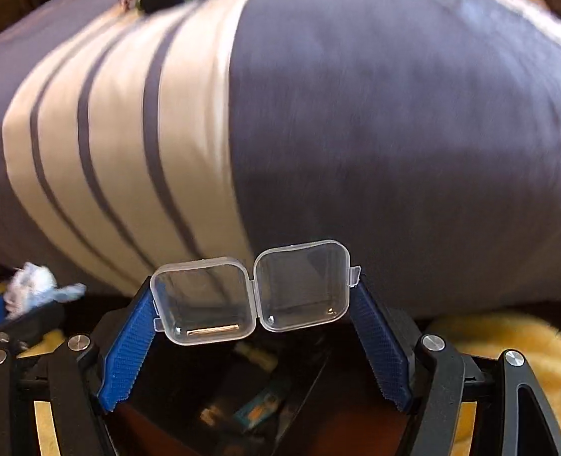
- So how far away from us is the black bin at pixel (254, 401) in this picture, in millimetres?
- The camera is 460 millimetres from the black bin at pixel (254, 401).
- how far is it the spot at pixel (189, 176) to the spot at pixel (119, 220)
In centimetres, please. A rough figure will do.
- roughly 8 centimetres
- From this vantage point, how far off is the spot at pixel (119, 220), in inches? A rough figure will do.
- The camera is 8 inches from the spot at pixel (119, 220).
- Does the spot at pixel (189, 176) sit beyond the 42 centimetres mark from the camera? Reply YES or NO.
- NO.
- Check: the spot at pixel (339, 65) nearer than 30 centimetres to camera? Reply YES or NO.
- YES.
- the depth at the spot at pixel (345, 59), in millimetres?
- That's 151 millimetres.
